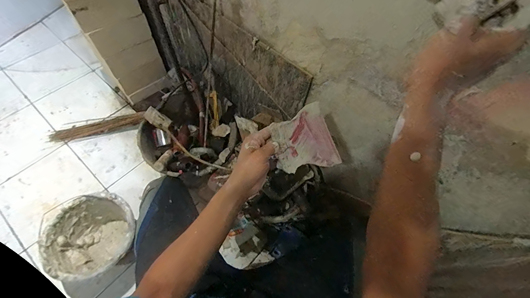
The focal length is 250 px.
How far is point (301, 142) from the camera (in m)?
0.468
